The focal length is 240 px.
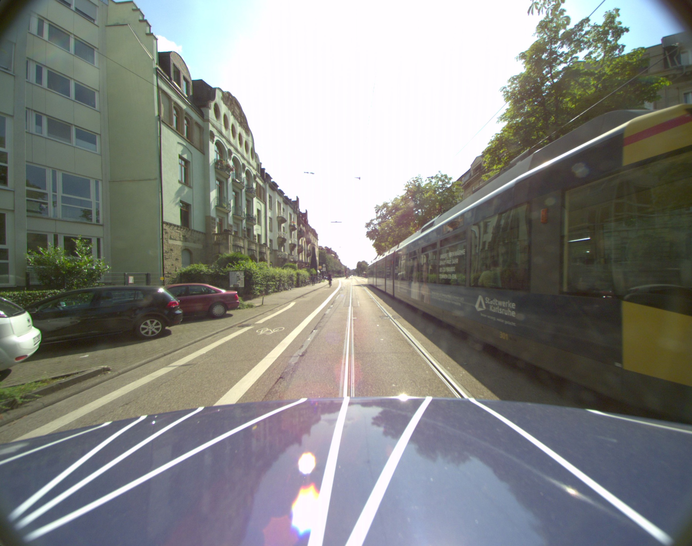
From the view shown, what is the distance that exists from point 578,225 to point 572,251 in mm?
274

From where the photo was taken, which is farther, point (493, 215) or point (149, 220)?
point (149, 220)

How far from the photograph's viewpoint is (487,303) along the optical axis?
4145 millimetres

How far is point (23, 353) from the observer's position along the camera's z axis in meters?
4.00

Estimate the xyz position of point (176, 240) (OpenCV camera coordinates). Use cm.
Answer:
(-1239, -256, 1767)

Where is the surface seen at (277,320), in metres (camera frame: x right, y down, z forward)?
(-2.77, 1.78, 9.68)

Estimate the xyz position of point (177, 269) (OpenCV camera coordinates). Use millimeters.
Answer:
(-12371, -415, 17738)

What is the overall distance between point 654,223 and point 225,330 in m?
10.1

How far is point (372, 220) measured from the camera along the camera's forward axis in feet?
149

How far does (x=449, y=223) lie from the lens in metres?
6.40

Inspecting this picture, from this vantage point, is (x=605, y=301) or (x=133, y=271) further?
(x=133, y=271)

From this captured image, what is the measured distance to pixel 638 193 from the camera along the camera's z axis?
3.68 m

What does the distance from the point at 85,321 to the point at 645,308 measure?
31.2 feet

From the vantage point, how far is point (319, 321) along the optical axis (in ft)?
29.4

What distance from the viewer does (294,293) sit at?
71.5 feet

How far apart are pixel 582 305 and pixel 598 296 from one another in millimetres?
201

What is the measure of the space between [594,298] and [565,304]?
11.7 inches

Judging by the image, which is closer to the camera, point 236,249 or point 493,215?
point 493,215

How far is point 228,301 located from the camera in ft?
32.3

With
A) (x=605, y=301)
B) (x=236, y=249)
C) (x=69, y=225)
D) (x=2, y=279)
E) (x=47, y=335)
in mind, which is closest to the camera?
(x=605, y=301)

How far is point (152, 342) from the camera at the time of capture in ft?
21.2

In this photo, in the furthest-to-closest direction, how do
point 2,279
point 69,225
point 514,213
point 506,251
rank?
1. point 69,225
2. point 2,279
3. point 506,251
4. point 514,213

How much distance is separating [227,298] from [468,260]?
8.87m
